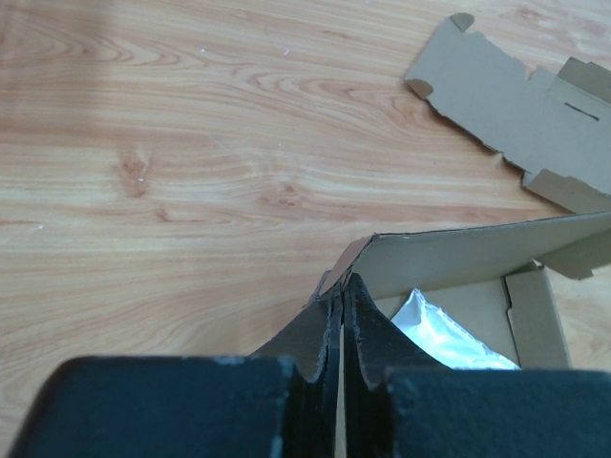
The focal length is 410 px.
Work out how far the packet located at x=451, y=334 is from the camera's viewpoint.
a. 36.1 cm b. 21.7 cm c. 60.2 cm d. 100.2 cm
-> b.
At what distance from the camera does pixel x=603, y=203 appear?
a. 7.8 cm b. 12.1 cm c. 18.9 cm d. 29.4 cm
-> d.
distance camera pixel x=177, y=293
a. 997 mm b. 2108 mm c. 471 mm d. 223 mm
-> d.
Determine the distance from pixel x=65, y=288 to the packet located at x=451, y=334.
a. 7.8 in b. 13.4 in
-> a.
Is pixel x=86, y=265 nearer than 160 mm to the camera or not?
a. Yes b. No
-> b.
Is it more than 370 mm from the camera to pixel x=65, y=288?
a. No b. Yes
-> a.
